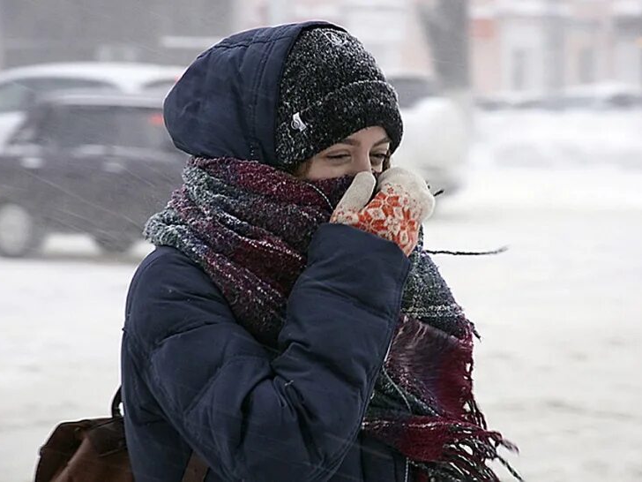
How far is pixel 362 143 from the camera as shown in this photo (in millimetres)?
2752

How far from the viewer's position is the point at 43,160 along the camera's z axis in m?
12.8

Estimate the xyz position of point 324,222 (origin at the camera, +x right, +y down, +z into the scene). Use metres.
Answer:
(0.00, -0.02, 2.66)

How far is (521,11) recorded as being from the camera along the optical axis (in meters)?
22.0

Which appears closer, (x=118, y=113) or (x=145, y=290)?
(x=145, y=290)

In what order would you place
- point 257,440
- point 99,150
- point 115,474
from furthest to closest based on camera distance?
point 99,150
point 115,474
point 257,440

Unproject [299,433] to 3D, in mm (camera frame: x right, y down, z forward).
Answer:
(-22, 198, 2402)

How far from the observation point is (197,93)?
8.86 feet

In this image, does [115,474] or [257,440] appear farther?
[115,474]

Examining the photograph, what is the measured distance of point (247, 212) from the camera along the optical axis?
2.64 metres

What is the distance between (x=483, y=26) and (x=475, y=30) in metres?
0.70

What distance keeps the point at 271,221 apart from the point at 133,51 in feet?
37.6

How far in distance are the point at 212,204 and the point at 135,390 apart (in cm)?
23

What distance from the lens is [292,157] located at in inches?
105

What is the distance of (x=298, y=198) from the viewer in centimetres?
265

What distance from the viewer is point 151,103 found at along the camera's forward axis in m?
11.9

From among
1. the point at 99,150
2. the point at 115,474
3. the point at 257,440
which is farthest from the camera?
the point at 99,150

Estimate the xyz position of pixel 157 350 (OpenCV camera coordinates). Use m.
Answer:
(-0.18, 0.12, 2.53)

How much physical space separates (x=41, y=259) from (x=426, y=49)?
4.57 meters

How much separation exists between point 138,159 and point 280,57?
7.48 metres

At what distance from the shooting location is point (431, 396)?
9.44 ft

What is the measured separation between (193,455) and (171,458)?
4 centimetres
